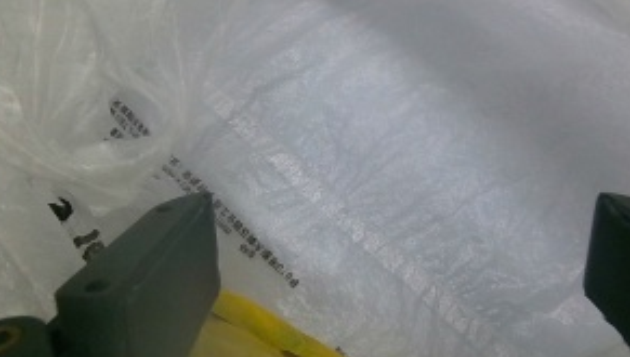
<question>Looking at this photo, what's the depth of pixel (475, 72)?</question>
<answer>around 18.0 centimeters</answer>
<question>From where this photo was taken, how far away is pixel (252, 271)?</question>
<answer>around 16.7 centimeters</answer>
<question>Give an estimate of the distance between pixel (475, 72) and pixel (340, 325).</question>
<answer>around 10.8 centimeters</answer>
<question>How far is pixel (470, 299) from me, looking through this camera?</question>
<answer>around 14.8 centimeters</answer>
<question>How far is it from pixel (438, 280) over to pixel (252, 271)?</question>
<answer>around 6.4 centimeters</answer>
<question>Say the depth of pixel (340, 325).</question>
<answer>around 15.3 centimeters</answer>
